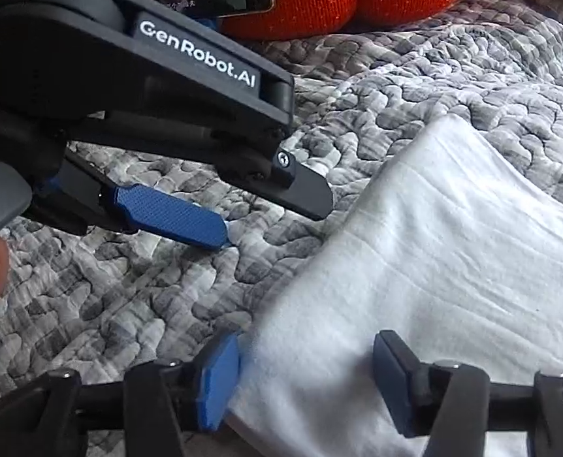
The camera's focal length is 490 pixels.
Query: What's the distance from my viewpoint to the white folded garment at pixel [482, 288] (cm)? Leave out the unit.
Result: 17.4
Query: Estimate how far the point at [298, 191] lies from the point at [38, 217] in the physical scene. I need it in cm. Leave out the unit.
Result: 11.0
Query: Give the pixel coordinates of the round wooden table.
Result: Not in the image.
